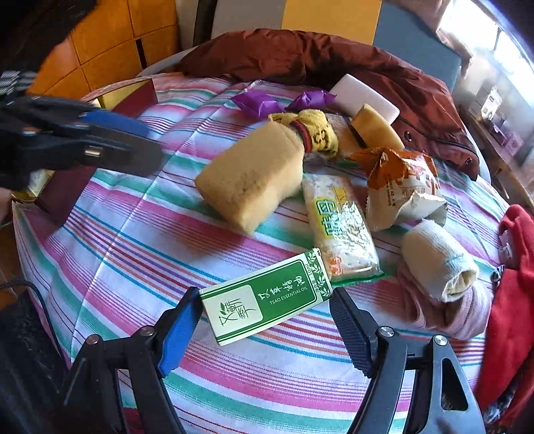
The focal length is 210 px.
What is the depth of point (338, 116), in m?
0.225
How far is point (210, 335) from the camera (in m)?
0.122
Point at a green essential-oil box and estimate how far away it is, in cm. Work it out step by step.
Location: (251, 303)
Edge pixels: (258, 270), (278, 323)
Apparent span = √((278 − 258)² + (323 − 270)²) = 57 px
Real span ≈ 2.9 cm
Distance = focal length × real span / apparent span = 210 × 2.9 / 57 = 10.7 cm
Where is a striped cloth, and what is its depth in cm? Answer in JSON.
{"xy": [136, 240], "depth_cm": 15.0}
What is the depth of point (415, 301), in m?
0.124
